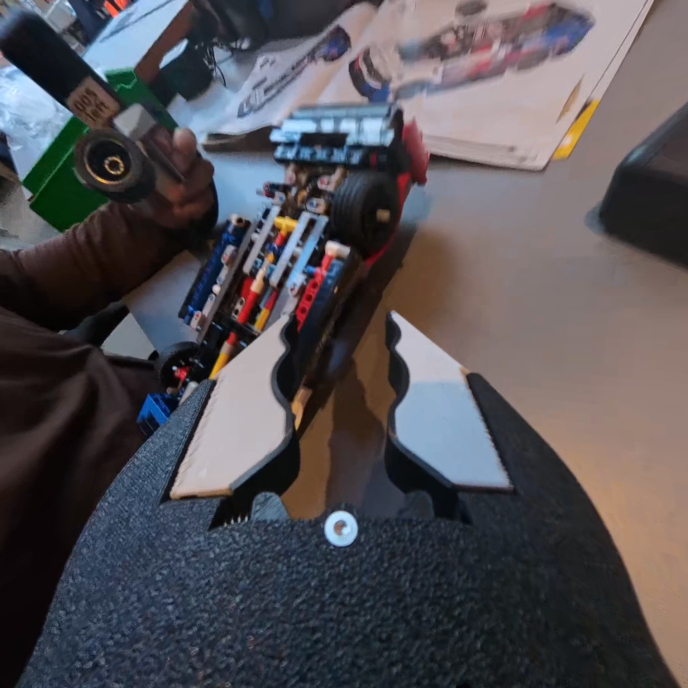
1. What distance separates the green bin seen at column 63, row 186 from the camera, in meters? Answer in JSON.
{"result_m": 0.470}
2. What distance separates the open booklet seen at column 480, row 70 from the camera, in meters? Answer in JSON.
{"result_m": 0.256}
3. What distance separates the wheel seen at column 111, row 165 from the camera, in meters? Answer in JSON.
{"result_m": 0.206}
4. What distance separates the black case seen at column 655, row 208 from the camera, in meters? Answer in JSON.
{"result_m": 0.139}
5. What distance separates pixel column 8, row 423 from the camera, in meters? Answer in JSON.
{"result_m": 0.227}
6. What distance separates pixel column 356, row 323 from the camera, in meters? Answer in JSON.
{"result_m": 0.230}
